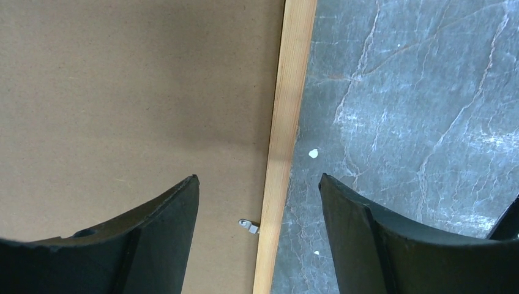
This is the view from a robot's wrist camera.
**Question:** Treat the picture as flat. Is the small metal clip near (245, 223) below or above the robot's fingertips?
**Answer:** In the picture, the small metal clip near (245, 223) is below the robot's fingertips.

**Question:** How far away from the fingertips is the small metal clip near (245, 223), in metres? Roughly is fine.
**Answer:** The straight-line distance between the gripper tips and the small metal clip near (245, 223) is 0.08 metres.

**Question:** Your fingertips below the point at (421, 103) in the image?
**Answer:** Yes.

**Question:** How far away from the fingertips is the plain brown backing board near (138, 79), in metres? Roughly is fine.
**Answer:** The straight-line distance between the gripper tips and the plain brown backing board near (138, 79) is 0.10 metres.

